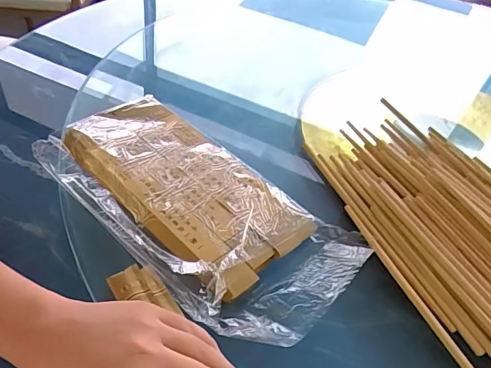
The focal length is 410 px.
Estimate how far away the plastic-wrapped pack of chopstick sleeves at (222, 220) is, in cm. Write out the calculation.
Edges: (35, 141), (314, 325)
True size ≈ 33.8 cm
Apparent size = √((314 - 35)² + (325 - 141)²) = 334 px
Distance = focal length × true size / apparent size = 410 × 33.8 / 334 = 41.5 cm
